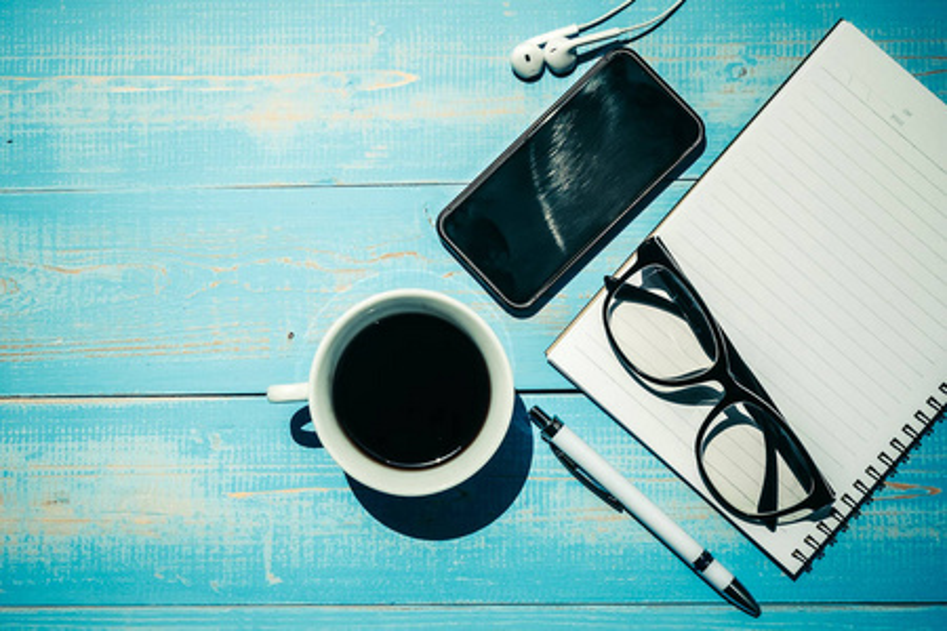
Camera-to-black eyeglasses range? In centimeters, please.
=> 48
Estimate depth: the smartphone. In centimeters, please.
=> 48
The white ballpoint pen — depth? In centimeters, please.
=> 47
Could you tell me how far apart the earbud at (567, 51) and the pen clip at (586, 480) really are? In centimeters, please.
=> 20
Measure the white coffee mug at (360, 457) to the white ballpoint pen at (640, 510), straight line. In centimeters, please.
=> 13
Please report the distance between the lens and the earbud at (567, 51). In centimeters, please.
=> 48
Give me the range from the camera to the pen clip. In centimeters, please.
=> 48
